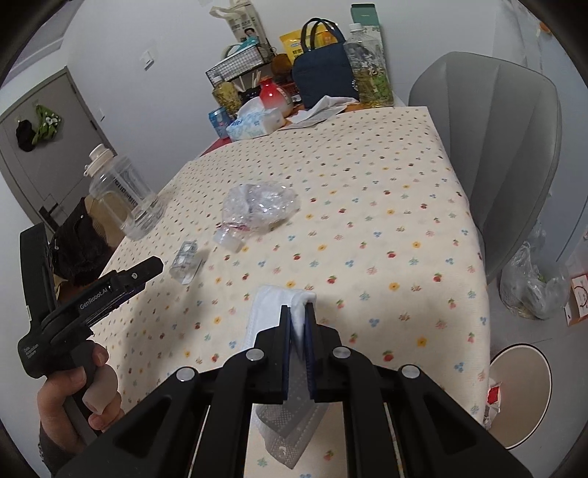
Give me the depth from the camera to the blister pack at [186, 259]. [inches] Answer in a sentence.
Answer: In camera coordinates, the blister pack at [186, 259] has a depth of 9.5 in.
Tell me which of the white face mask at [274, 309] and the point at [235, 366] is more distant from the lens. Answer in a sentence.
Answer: For the white face mask at [274, 309] versus the point at [235, 366], the deeper object is the white face mask at [274, 309].
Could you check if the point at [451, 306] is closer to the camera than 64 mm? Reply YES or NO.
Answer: NO.
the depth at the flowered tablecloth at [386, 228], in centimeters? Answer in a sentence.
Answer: In camera coordinates, the flowered tablecloth at [386, 228] has a depth of 20.5 cm.
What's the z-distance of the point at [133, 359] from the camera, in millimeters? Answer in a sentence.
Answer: The range from the camera to the point at [133, 359] is 205 mm.
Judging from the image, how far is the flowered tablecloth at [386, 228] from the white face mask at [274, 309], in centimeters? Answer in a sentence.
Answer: The white face mask at [274, 309] lies at a distance from the flowered tablecloth at [386, 228] of about 13.5 cm.
